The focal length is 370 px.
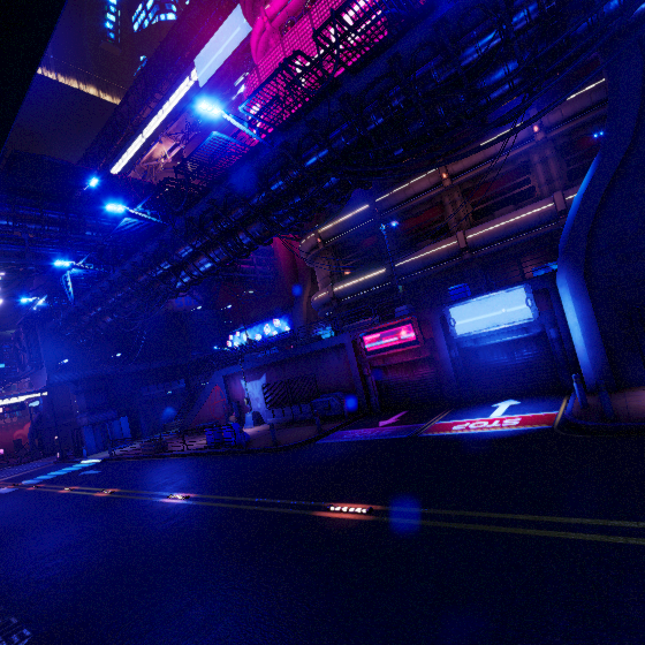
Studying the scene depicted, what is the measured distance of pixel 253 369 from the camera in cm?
2693

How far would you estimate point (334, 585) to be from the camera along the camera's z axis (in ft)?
18.4

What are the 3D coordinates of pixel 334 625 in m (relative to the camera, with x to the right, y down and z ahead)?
(0.16, 4.04, 4.73)

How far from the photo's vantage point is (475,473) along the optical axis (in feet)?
28.7

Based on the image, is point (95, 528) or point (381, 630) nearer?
point (381, 630)

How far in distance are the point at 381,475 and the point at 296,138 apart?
12.9m

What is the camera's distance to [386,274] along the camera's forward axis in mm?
25516

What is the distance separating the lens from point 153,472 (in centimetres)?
1859

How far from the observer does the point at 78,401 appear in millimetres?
36140

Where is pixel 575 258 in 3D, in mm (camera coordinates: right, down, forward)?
(8903, -2229, 13168)

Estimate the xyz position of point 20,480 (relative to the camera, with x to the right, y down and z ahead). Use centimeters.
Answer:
(-2393, 1256, 2845)

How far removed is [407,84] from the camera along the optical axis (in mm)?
12293

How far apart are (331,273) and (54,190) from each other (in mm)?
20065

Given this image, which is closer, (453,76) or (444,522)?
(444,522)

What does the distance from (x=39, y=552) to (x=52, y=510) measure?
6126 mm

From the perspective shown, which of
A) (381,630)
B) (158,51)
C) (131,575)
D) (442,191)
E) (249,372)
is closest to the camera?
(381,630)

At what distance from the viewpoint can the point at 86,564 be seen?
8.69 m

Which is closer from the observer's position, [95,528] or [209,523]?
[209,523]

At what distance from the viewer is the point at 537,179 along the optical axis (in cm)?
2074

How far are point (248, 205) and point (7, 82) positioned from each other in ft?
51.1

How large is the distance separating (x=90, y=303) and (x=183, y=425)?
12719 mm

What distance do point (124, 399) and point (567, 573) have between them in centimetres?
4245

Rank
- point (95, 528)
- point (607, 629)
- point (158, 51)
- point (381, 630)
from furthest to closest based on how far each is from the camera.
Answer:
point (158, 51) > point (95, 528) > point (381, 630) > point (607, 629)
